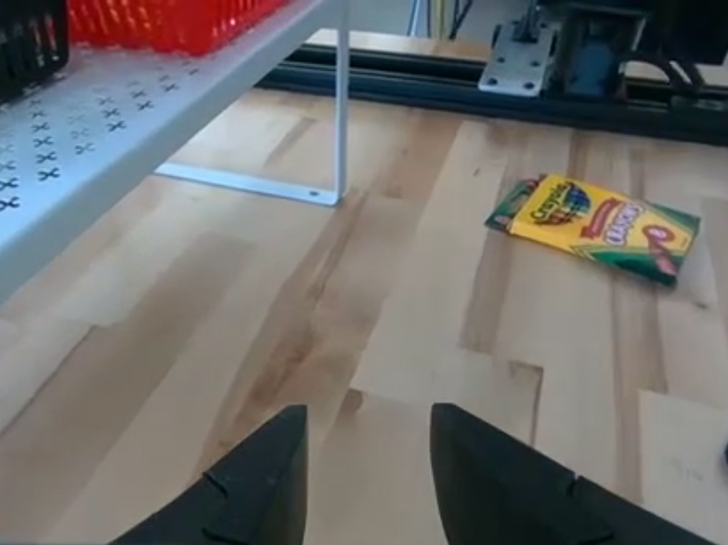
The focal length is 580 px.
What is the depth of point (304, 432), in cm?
9.4
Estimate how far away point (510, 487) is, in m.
0.073
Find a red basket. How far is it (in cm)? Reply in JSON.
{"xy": [114, 29], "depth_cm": 22.3}
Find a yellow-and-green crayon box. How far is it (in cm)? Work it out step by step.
Position in the image: (624, 231)
Edges: (510, 195), (688, 252)
Size in pixels = √((688 − 510)² + (252 − 195)²) = 187 px
Physical size ≈ 11.3 cm
Depth = focal length × physical size ÷ size in pixels = 580 × 11.3 ÷ 187 = 35.0 cm
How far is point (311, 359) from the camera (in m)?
0.291
